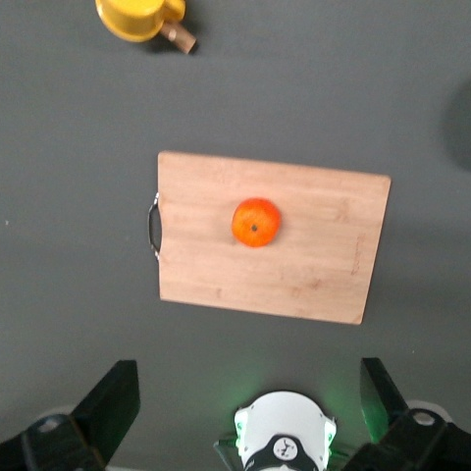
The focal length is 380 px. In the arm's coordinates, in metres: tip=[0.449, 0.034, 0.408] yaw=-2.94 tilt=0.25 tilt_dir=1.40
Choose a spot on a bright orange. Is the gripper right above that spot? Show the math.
Bright orange: pixel (255, 226)
Spot straight below the gripper: (293, 193)
Error right in the image ≈ -0.048 m
Error up in the image ≈ -0.034 m
Image right, in the arm's axes = (cos(yaw), sin(yaw)) = (cos(-2.94), sin(-2.94)) = (-0.980, -0.200)
Image up, in the arm's axes = (-sin(yaw), cos(yaw)) = (0.200, -0.980)
Move = error right × image right + error up × image up = -0.048 × (-0.980, -0.200) + (-0.034) × (0.200, -0.980) = (0.040, 0.043) m
New position = tip + move = (0.449, 0.034) + (0.040, 0.043) = (0.489, 0.077) m
Distance to move = √(0.040² + 0.043²) = 0.059 m
Lined up (within 0.02 m)? 0.059 ≥ 0.02, so no
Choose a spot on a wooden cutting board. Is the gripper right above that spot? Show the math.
Wooden cutting board: pixel (312, 274)
Spot straight below the gripper: (293, 193)
Error right in the image ≈ 0.030 m
Error up in the image ≈ -0.128 m
Image right, in the arm's axes = (cos(yaw), sin(yaw)) = (cos(-2.94), sin(-2.94)) = (-0.980, -0.200)
Image up, in the arm's axes = (-sin(yaw), cos(yaw)) = (0.200, -0.980)
Move = error right × image right + error up × image up = 0.030 × (-0.980, -0.200) + (-0.128) × (0.200, -0.980) = (-0.055, 0.119) m
New position = tip + move = (0.449, 0.034) + (-0.055, 0.119) = (0.394, 0.153) m
Distance to move = √((-0.055)² + 0.119²) = 0.131 m
Lined up (within 0.02 m)? 0.131 ≥ 0.02, so no
